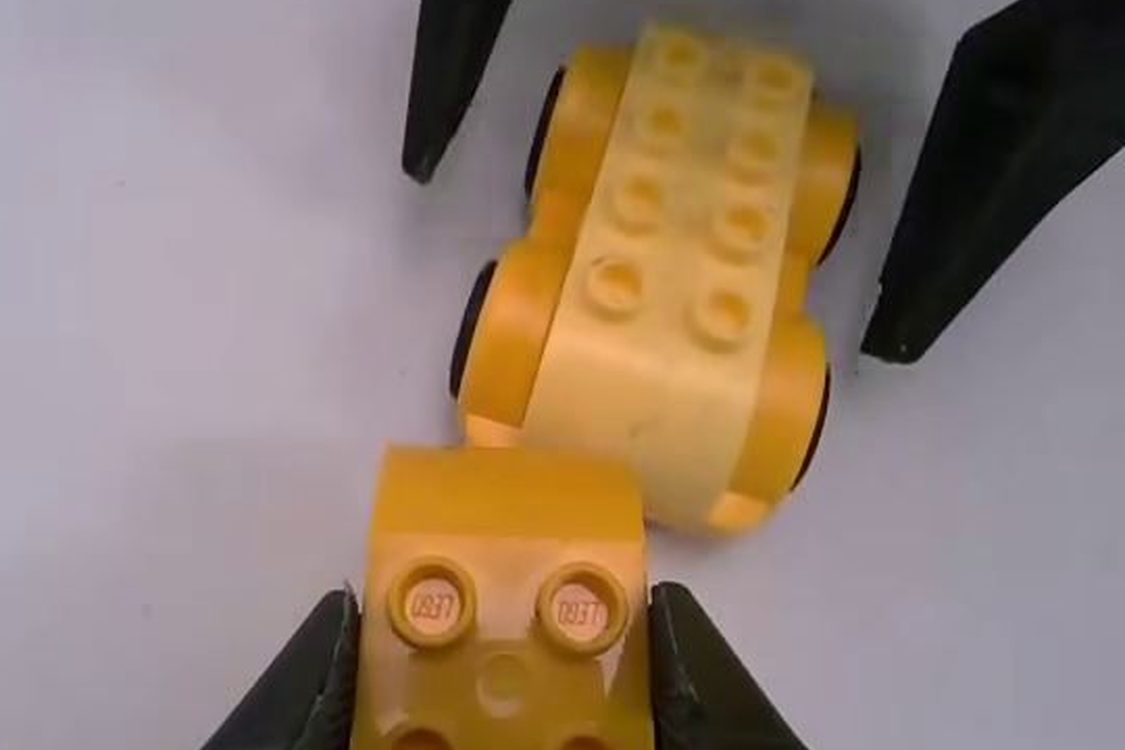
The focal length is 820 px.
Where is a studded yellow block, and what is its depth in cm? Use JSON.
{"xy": [488, 648], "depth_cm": 8.6}
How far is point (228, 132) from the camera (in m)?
0.184
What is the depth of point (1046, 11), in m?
0.133
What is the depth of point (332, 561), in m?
0.145
